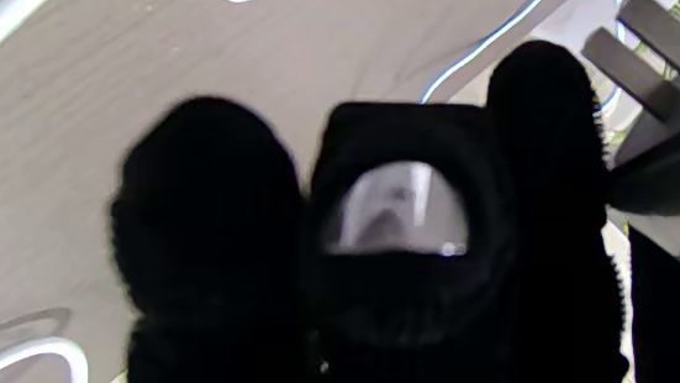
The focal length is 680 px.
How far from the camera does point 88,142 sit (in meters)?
0.24

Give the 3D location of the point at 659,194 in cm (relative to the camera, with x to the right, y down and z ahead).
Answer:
(4.4, 0.1, 8.7)

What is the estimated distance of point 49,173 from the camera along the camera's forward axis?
0.24m

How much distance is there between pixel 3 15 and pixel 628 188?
0.377 feet

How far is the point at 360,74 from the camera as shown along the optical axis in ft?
1.19

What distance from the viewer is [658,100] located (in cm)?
8.6

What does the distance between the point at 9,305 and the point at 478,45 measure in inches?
12.87

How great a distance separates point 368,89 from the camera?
1.282ft

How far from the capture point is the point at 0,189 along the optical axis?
0.758ft

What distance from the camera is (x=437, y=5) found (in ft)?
1.17

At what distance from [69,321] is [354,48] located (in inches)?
7.46

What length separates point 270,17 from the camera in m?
0.25

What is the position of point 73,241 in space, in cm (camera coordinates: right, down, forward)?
(-9.9, 1.8, 29.5)

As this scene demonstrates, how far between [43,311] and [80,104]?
0.479ft

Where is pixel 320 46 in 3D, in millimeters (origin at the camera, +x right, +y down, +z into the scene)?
(-7, -63, 300)

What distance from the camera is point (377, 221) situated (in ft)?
0.20
